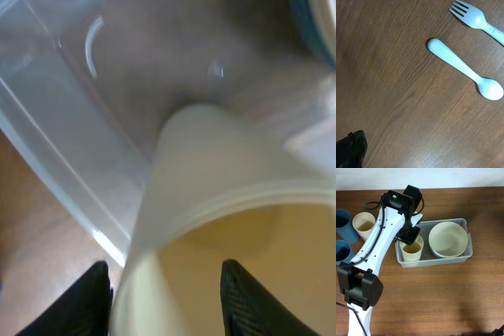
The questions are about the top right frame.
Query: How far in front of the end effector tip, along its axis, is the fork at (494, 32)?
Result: 6.7in forward.
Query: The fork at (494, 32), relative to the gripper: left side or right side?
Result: Right.
